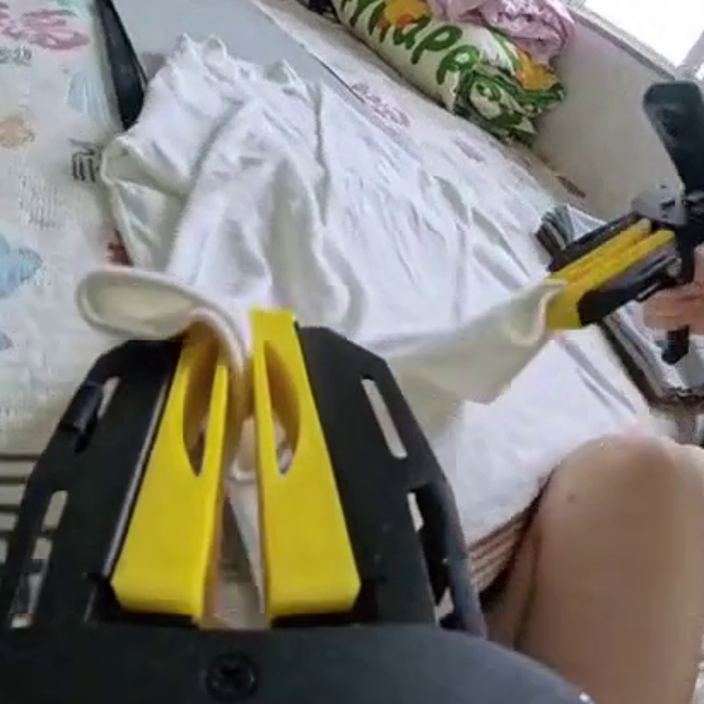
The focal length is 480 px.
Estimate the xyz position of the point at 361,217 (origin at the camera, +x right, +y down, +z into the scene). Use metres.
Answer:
(0.018, -0.203, 0.719)

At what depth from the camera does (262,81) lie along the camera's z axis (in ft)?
3.203

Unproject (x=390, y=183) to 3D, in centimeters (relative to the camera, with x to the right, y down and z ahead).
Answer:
(8.3, -32.4, 90.7)

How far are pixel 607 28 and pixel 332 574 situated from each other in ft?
10.369

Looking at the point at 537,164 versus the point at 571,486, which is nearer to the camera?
the point at 571,486

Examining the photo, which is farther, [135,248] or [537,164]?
[537,164]

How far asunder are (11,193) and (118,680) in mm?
594

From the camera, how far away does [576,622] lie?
0.460 m

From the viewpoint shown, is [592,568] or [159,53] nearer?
[592,568]

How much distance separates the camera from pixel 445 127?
1766 mm

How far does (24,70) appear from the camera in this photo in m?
0.609

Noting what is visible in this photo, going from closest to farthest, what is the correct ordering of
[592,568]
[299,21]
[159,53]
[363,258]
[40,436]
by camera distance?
[40,436], [592,568], [363,258], [159,53], [299,21]

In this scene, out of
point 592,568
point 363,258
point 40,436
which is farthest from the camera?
point 363,258

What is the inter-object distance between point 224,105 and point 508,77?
1893mm

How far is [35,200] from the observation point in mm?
463

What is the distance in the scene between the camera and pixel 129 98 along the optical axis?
2.260 feet

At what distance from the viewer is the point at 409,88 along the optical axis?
200.9 cm

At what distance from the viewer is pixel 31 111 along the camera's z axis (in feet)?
1.815

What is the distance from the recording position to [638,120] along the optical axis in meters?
2.092

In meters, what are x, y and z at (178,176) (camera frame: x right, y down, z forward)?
(-0.221, -0.229, 0.569)

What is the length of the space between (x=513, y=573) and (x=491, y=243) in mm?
658

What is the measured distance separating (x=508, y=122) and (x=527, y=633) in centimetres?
243.7

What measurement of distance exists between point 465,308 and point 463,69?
5.800ft
